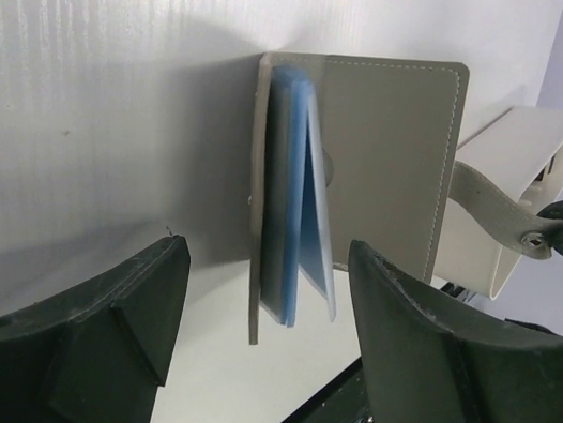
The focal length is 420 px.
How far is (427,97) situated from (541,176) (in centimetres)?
47.1

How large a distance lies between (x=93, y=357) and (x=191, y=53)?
0.375 ft

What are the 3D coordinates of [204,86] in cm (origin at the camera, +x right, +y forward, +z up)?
(-3.0, 16.4, 5.0)

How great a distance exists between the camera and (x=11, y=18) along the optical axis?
109 mm

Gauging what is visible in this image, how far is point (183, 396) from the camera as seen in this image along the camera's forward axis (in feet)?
0.69

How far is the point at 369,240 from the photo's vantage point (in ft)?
0.63

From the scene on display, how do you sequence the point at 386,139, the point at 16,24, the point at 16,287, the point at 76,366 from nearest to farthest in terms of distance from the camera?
the point at 76,366, the point at 16,24, the point at 16,287, the point at 386,139

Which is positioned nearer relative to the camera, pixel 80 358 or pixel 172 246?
pixel 80 358

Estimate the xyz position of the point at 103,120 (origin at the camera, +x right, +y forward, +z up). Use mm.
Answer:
(-59, 137, 30)

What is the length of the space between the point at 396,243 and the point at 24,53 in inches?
6.07

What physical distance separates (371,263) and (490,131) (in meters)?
0.41

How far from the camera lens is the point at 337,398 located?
36.7 cm

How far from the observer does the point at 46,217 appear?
132 mm

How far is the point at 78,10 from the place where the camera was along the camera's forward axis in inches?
4.76

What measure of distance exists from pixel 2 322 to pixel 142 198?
8.6 centimetres

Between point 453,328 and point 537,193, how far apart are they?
21.30 inches

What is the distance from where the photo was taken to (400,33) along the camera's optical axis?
268 millimetres

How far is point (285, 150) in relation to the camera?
14.9 cm

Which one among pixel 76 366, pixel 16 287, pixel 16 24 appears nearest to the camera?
pixel 76 366

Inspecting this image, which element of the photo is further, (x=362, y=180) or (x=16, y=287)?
(x=362, y=180)

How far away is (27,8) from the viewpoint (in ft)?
0.36

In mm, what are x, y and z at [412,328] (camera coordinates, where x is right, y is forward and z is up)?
(25, 80, -22)

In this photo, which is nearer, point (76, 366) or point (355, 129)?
point (76, 366)
